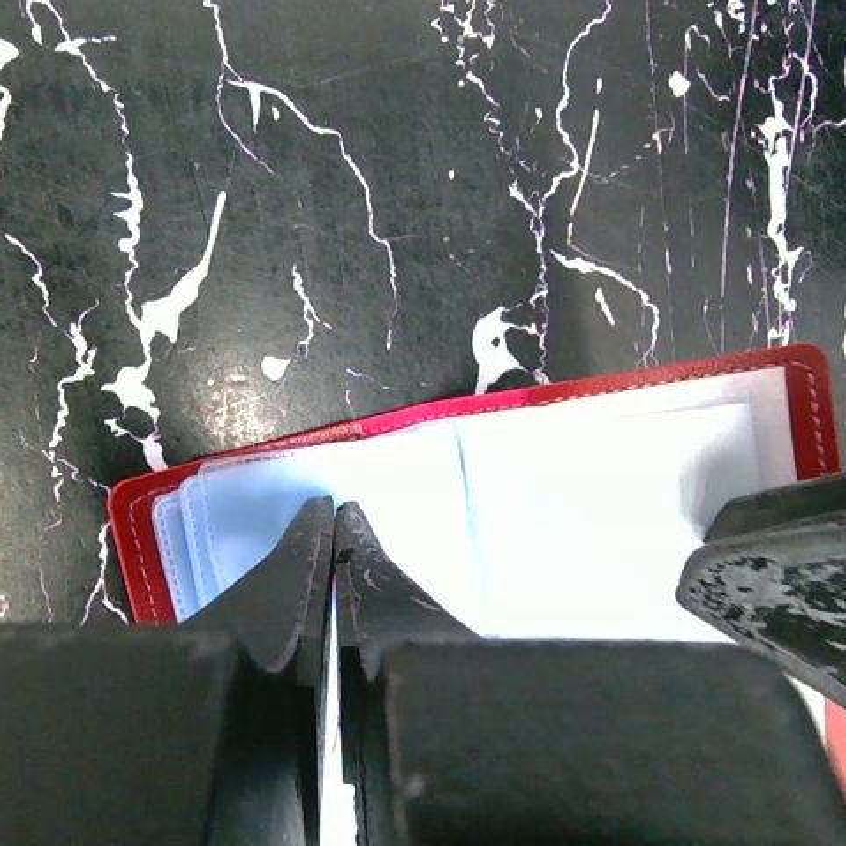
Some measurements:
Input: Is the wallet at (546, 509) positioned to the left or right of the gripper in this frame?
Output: right
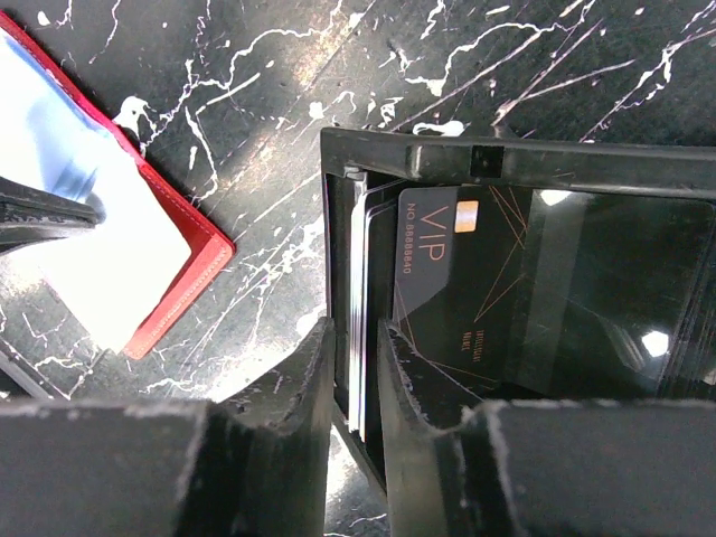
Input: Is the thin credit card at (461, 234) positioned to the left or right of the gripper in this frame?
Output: right
